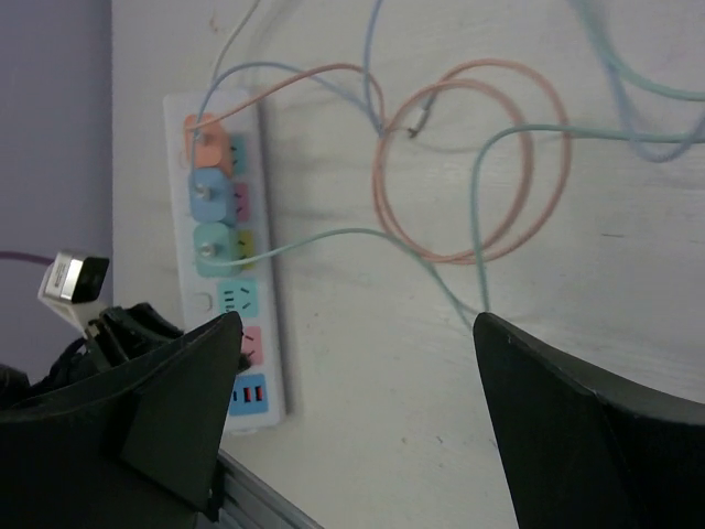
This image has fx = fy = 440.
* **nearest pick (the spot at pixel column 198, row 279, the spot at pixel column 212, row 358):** The spot at pixel column 212, row 358.
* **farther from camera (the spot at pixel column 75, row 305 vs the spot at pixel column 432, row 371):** The spot at pixel column 75, row 305.
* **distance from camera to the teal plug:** 34cm.
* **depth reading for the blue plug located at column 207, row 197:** 34cm.
